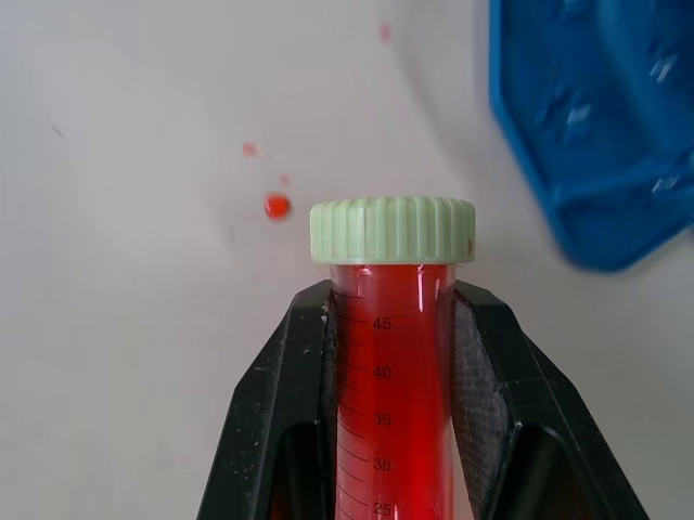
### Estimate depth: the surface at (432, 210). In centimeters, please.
8.1

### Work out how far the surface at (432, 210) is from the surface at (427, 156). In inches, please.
1.9

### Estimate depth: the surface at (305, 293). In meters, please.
0.096

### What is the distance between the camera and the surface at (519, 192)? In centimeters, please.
13.0

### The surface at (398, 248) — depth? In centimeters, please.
8.1

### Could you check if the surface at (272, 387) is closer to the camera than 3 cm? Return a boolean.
False

